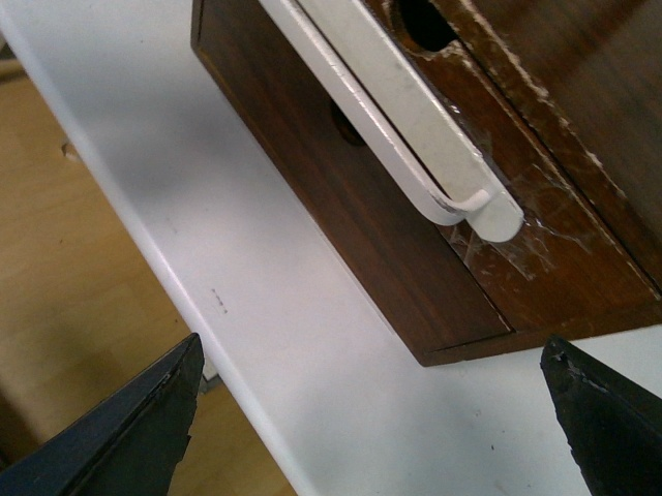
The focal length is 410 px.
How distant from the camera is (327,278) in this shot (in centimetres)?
33.7

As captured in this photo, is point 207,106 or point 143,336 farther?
point 143,336

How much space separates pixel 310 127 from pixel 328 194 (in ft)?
0.170

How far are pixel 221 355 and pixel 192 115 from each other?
0.665 feet

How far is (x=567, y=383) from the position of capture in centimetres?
9.0

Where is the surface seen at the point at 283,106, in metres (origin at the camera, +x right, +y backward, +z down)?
(-0.035, -0.301, -0.107)

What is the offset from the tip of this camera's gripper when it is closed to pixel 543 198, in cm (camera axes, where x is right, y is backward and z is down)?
(8.7, -8.2, -4.7)

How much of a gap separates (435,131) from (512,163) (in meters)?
0.040

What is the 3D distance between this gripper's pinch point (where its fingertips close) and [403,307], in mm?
216

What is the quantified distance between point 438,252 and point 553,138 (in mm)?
98

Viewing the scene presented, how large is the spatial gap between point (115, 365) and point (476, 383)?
2.847ft

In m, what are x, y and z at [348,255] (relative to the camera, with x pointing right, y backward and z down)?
(0.014, -0.337, 0.002)

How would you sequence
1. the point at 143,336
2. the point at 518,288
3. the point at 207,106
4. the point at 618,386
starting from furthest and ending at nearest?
the point at 143,336 > the point at 207,106 > the point at 518,288 > the point at 618,386

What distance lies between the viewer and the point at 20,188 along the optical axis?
1.006m

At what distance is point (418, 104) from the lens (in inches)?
7.91

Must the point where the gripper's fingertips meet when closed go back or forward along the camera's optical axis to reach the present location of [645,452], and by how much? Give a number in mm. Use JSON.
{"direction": "back", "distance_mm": 29}

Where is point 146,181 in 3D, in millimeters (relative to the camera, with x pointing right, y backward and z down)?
(-141, -313, -55)

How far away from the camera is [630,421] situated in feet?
0.241

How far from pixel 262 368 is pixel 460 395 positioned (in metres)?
0.170

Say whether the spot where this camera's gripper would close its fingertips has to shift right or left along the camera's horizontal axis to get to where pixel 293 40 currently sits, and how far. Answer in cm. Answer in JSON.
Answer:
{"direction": "left", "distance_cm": 2.6}

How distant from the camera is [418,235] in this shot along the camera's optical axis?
257 mm

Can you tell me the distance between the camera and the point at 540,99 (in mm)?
166

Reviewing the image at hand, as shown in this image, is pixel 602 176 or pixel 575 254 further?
pixel 575 254

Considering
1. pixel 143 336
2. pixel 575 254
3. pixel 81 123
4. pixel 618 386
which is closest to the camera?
pixel 618 386

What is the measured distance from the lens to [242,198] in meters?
0.336

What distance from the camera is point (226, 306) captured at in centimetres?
30.1

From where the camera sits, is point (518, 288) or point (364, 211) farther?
point (364, 211)
